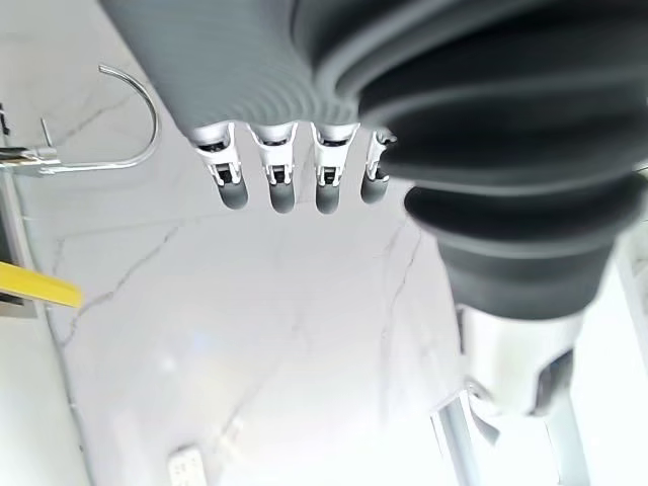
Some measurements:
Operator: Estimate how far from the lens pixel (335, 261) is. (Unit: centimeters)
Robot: ~102.8 centimeters
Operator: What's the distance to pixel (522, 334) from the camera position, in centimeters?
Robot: ~12.8 centimeters
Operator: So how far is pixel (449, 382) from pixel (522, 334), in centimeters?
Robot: ~120.2 centimeters
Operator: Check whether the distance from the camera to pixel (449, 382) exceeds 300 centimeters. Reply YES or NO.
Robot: NO
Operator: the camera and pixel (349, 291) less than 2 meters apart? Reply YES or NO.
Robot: YES
